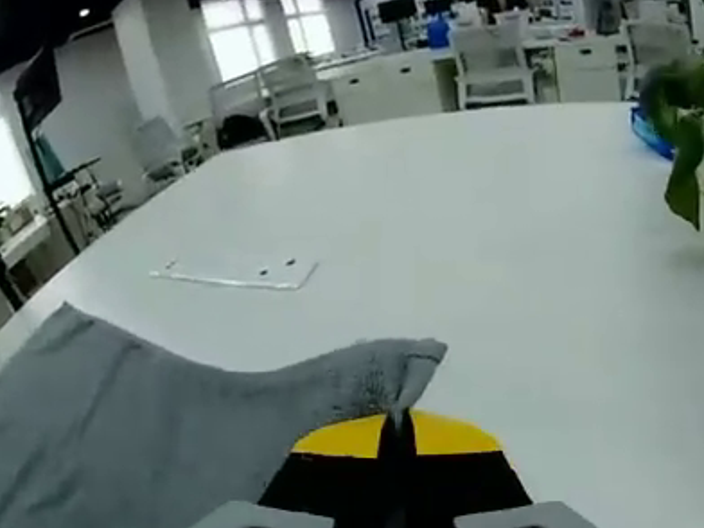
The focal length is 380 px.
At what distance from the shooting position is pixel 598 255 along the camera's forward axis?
0.284 metres

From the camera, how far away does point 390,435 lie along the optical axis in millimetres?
106

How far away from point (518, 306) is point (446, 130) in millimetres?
516

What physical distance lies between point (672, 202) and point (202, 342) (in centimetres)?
44.5

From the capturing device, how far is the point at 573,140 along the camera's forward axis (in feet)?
1.636

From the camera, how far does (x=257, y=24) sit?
538.4 centimetres

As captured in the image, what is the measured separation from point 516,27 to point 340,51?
4745 mm

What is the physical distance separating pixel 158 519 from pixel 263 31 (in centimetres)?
684.9

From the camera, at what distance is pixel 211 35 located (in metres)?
4.751

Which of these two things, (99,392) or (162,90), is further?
(162,90)

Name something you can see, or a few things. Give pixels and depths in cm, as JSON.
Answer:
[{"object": "white counter", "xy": [510, 257], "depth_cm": 32.2}]

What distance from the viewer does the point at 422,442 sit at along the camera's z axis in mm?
93

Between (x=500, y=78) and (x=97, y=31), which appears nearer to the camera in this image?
(x=500, y=78)

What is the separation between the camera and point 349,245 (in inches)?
16.73

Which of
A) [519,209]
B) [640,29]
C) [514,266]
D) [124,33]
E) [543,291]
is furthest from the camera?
[124,33]

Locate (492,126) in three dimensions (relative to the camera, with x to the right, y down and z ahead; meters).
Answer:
(0.261, -0.257, 0.642)

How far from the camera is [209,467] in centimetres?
21.7

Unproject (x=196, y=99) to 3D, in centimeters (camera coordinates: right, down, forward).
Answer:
(-194.8, -197.6, 407.8)
